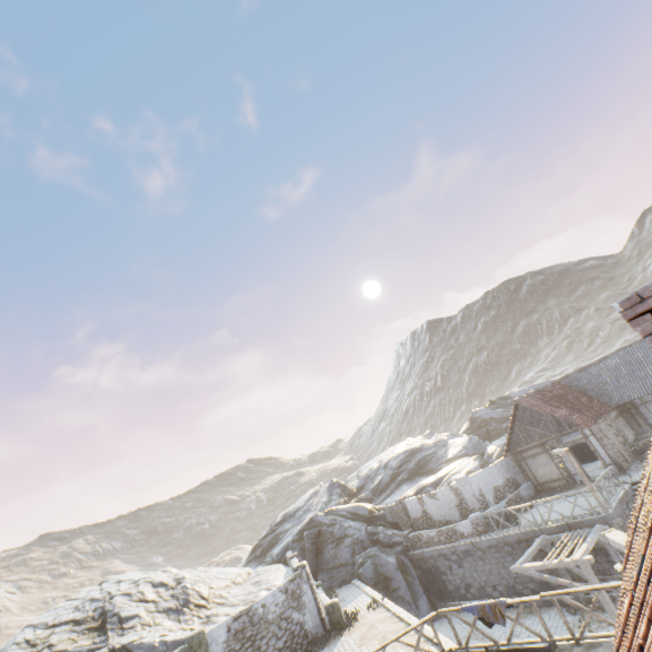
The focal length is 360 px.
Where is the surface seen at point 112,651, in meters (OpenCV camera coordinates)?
(-8.87, 13.52, 15.43)

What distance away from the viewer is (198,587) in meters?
23.1

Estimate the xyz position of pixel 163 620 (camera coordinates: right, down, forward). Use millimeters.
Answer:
(-8696, 15774, 19832)

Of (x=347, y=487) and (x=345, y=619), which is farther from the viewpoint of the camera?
(x=347, y=487)

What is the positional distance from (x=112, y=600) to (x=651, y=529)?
27379 mm

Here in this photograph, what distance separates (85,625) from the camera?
19.9 m

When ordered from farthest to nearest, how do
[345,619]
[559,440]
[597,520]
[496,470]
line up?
[496,470], [559,440], [345,619], [597,520]

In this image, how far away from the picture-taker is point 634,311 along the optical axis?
4.57 meters

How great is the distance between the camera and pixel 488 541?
835 inches

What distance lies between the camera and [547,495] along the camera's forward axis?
2393 centimetres

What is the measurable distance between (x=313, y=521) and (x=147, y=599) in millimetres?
12278

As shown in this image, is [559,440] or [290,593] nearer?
[290,593]

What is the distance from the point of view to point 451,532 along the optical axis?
23506 mm

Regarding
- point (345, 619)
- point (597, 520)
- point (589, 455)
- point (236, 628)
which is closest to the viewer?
point (236, 628)

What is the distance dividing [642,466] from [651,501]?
22.7 metres

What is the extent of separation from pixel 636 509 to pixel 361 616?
56.5 ft

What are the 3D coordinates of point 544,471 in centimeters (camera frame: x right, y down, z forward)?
(1449, 967, 2439)

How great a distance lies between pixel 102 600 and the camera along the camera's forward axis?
22115 mm

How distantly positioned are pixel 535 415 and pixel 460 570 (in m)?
10.8

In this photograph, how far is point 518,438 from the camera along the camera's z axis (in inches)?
994

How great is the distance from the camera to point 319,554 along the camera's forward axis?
1101 inches

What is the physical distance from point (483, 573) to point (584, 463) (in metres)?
12.4

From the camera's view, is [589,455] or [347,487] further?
[347,487]
